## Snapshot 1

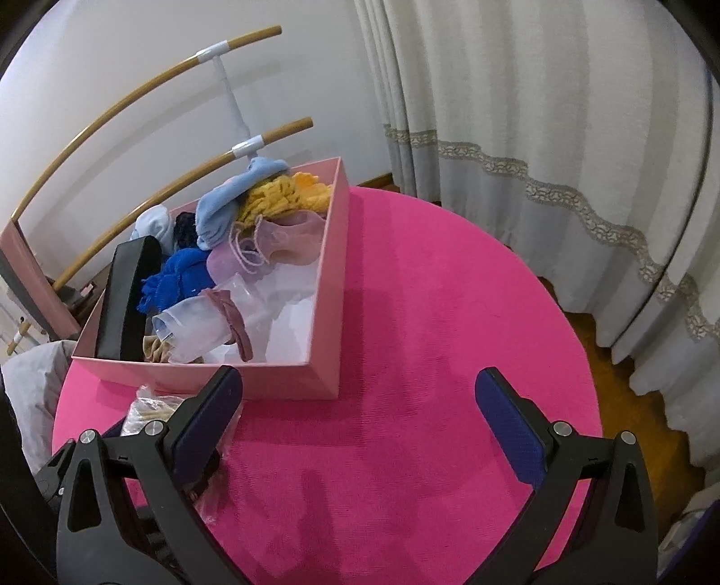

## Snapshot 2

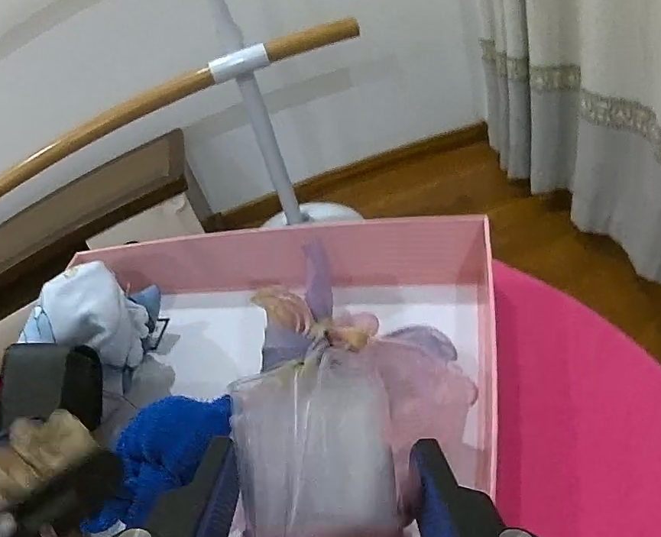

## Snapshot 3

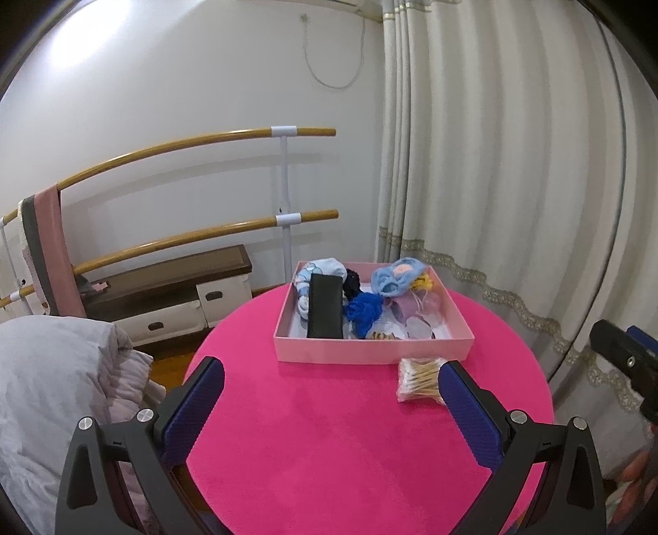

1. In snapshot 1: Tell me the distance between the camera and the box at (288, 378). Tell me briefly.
13.2 cm or so.
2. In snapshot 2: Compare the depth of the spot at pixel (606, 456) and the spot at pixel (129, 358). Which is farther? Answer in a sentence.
I think the spot at pixel (129, 358).
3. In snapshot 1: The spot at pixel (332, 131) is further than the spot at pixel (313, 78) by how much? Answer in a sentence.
It's 26.0 cm farther away.
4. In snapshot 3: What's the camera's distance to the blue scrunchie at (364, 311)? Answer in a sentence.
It's 42.2 cm away.
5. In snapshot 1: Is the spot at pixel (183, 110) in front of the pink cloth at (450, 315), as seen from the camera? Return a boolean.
false
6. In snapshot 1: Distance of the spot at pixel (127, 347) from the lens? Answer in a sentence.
I'd say 18.2 cm.
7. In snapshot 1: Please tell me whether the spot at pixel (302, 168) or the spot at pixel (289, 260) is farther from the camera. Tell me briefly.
The spot at pixel (302, 168).
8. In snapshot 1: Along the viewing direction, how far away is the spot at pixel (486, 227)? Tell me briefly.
111.4 cm from the camera.
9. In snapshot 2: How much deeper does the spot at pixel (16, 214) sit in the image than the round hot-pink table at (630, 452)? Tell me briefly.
Roughly 112.5 cm farther from the camera.
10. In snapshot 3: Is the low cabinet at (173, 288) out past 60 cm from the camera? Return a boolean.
true
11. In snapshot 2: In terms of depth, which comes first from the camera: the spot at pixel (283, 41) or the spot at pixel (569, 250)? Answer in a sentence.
The spot at pixel (283, 41) sits closer.
